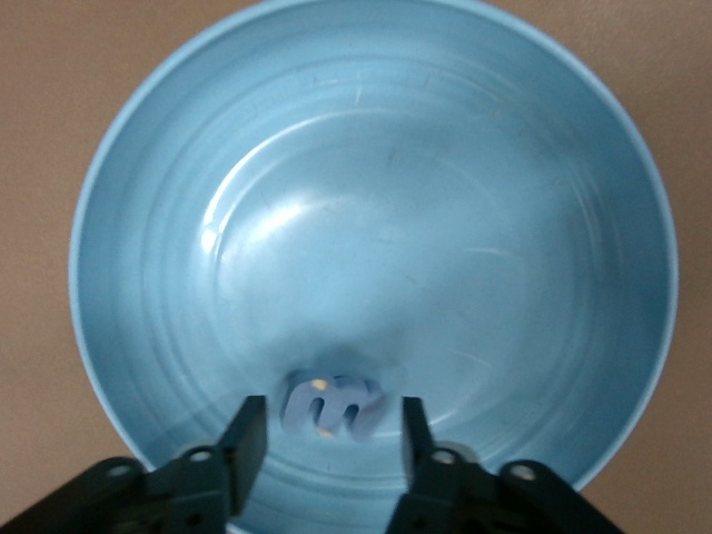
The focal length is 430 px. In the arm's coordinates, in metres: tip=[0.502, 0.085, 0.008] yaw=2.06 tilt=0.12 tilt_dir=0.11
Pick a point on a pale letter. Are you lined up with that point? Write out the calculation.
Pale letter: at (329, 404)
Spot straight below the gripper: (334, 426)
Error right in the image ≈ -0.002 m
Error up in the image ≈ 0.010 m
Image right, in the arm's axes = (cos(yaw), sin(yaw)) = (cos(2.06), sin(2.06)) = (-0.470, 0.883)
Image up, in the arm's axes = (-sin(yaw), cos(yaw)) = (-0.883, -0.470)
Move = error right · image right + error up · image up = -0.002 · (-0.470, 0.883) + 0.010 · (-0.883, -0.470) = (-0.008, -0.006) m
Goal = tip + move = (0.502, 0.085) + (-0.008, -0.006) = (0.494, 0.079) m
Distance to move = √((-0.008)² + (-0.006)²) = 0.010 m
Lined up (within 0.02 m)? 0.010 < 0.02, so yes
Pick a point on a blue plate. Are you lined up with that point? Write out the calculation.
Blue plate: at (501, 221)
Spot straight below the gripper: (334, 426)
Error right in the image ≈ 0.062 m
Error up in the image ≈ 0.079 m
Image right, in the arm's axes = (cos(yaw), sin(yaw)) = (cos(2.06), sin(2.06)) = (-0.470, 0.883)
Image up, in the arm's axes = (-sin(yaw), cos(yaw)) = (-0.883, -0.470)
Move = error right · image right + error up · image up = 0.062 · (-0.470, 0.883) + 0.079 · (-0.883, -0.470) = (-0.099, 0.018) m
Goal = tip + move = (0.502, 0.085) + (-0.099, 0.018) = (0.403, 0.103) m
Distance to move = √((-0.099)² + 0.018²) = 0.101 m
Lined up (within 0.02 m)? 0.101 ≥ 0.02, so no
